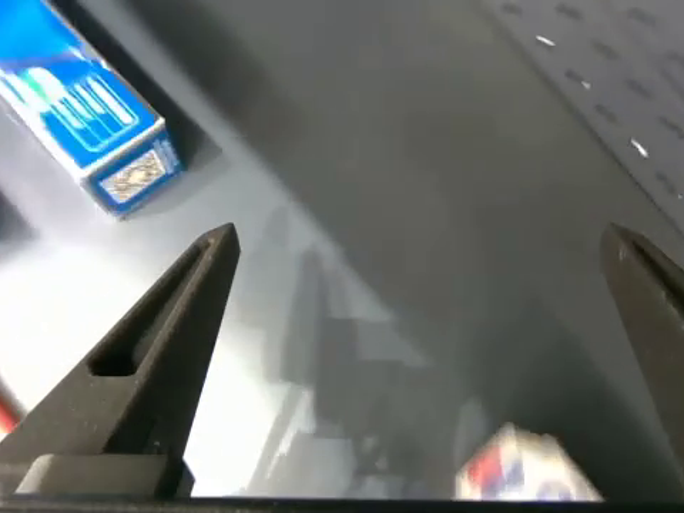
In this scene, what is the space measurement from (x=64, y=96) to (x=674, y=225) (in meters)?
0.30

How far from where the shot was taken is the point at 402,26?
271 mm

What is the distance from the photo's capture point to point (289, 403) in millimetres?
209

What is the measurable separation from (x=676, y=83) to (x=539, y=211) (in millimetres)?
87

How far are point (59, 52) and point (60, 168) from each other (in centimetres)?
5.6

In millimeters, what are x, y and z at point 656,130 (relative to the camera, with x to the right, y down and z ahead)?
(163, -66, 235)

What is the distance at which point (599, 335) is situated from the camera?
24.0 centimetres

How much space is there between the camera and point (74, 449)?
0.224 feet

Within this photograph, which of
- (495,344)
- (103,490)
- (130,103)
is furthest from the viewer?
(495,344)

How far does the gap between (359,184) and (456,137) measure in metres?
0.06

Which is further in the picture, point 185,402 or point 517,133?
point 517,133

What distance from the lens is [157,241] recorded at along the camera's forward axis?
0.714 feet

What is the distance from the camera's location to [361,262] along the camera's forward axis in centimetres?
23.1

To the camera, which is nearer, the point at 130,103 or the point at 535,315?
the point at 130,103

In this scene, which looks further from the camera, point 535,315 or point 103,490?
point 535,315

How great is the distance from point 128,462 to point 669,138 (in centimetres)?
27.2

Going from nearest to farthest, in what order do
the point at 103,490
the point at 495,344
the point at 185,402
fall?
the point at 103,490 < the point at 185,402 < the point at 495,344

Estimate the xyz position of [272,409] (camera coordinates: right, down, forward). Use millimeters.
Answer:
(-30, 66, 207)

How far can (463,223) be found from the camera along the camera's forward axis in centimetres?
24.6

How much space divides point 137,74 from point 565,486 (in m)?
0.26

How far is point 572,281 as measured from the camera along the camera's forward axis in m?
0.25

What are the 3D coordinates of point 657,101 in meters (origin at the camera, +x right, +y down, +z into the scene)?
(0.157, -0.078, 0.226)

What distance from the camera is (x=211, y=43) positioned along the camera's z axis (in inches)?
9.93
